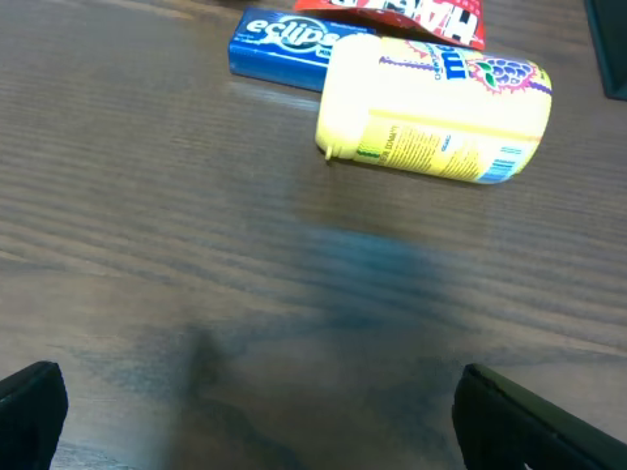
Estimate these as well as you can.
Which way should I push the blue Oreo pack to get it farther from the yellow bottle at pixel (434, 110): right or left, from the camera's view? Return JSON. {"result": "left"}
To keep a napkin apart from the yellow bottle at pixel (434, 110), which side of the photo, left or right, should it be placed on? Return JSON. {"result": "left"}
A guess about which side of the blue Oreo pack the red packet at pixel (450, 18) is on turned out incorrect. Which side was guessed, right or left? Return JSON. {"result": "left"}
Would the red packet at pixel (450, 18) be in the half of this photo touching the neighbouring image if the neighbour went on the right? Return JSON. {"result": "yes"}
